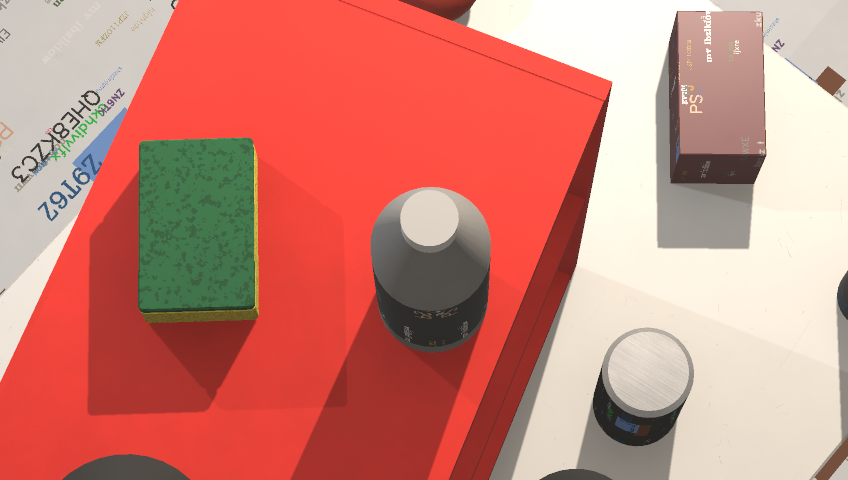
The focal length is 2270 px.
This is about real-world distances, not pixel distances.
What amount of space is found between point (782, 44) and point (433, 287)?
4.599 ft

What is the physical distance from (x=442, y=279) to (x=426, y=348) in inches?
4.90

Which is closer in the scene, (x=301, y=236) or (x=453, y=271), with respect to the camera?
(x=453, y=271)

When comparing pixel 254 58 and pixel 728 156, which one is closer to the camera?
pixel 254 58

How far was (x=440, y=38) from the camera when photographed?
1.37 metres

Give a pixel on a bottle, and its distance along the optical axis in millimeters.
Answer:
(431, 268), 1187 millimeters

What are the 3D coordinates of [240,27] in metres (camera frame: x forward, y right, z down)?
(1.376, -0.111, -0.129)

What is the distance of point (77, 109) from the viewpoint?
8.244 ft

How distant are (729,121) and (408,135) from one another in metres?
0.44

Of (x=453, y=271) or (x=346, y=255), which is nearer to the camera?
(x=453, y=271)

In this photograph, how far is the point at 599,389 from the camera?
65.58 inches

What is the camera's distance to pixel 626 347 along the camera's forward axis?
64.27 inches

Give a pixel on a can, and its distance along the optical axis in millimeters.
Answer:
[642, 386], 1625 millimeters

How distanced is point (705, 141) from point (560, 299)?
165mm

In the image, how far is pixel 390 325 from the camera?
4.268ft

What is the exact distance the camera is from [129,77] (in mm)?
2522

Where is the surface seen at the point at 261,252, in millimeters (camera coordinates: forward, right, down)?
(1338, -96, 7)

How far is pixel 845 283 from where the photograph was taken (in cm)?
172.3

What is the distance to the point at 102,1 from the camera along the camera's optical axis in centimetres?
254.6
